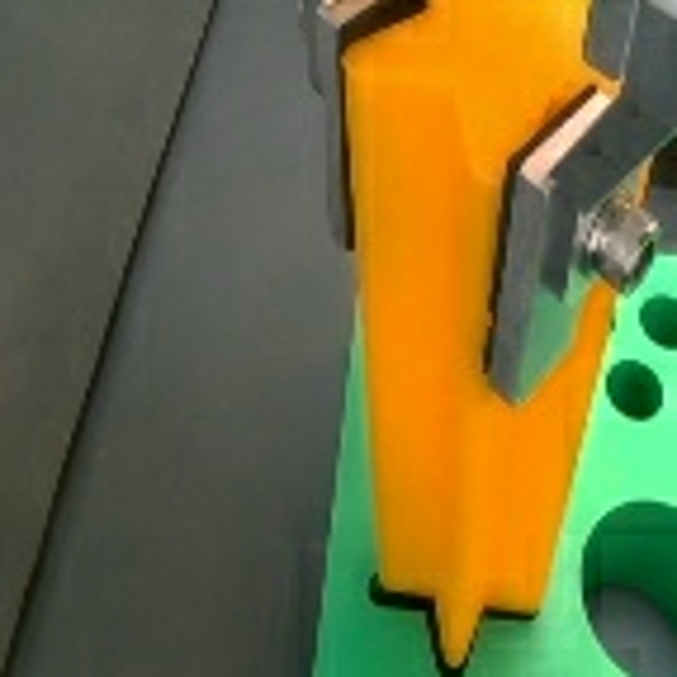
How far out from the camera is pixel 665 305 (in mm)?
303

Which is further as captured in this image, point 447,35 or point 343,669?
point 343,669

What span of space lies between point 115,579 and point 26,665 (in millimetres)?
41

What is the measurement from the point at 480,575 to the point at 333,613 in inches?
2.53

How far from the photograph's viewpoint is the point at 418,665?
0.231 m

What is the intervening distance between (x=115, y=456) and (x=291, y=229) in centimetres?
13.0

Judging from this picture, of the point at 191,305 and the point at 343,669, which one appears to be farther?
the point at 191,305

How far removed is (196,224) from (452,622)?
10.17 inches

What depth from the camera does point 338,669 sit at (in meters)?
0.232

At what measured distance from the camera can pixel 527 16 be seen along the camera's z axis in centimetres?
13.6

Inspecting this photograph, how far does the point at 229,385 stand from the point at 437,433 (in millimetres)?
206

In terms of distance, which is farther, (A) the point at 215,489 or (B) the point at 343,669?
(A) the point at 215,489

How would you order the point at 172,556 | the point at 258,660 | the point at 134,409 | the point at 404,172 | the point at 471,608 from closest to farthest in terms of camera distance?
the point at 404,172, the point at 471,608, the point at 258,660, the point at 172,556, the point at 134,409

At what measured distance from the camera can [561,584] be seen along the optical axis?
0.789 feet

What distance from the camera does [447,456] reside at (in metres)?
0.164

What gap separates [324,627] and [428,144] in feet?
0.490

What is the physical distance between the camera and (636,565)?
275 mm

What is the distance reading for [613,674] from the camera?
224 mm

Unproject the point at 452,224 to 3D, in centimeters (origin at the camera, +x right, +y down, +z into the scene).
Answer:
(2.0, -1.5, 13.0)

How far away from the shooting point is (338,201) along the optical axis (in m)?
0.147

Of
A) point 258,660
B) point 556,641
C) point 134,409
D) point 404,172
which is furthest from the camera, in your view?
point 134,409

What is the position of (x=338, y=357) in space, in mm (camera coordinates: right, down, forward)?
(1, 7, 360)

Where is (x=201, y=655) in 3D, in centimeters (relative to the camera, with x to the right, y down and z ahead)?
(-5.4, 9.4, 29.0)
